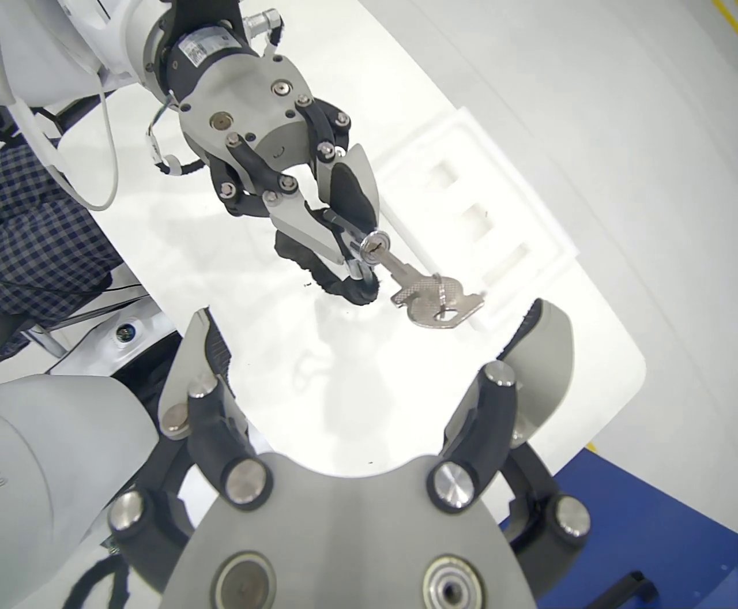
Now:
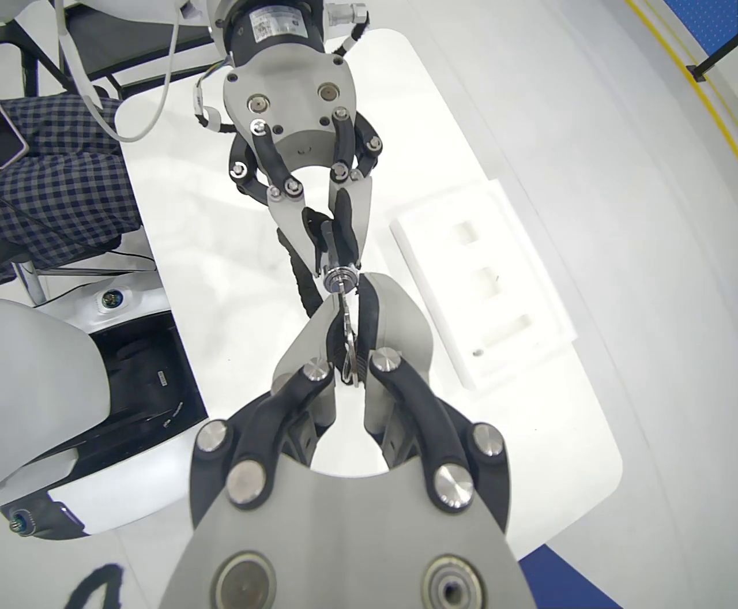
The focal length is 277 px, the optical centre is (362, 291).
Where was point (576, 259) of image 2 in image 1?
[570, 161]
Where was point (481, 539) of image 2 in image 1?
on the gripper
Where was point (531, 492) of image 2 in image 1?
[560, 407]
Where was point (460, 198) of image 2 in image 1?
[429, 139]
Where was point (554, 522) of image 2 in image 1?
[587, 429]
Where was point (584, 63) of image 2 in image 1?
out of view
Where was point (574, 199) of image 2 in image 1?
[555, 96]
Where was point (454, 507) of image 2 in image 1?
on the gripper
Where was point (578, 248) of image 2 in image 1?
[569, 149]
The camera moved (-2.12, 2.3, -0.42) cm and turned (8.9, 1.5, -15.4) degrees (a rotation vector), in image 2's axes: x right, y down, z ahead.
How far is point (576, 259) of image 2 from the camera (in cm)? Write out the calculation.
In image 1: (570, 161)
Lens distortion: too large to triangulate
Depth by eye ≈ 118.2 cm
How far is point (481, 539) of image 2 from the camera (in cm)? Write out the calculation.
In image 1: it moves with the camera, so can't triangulate
Depth by eye ≈ 4.8 cm
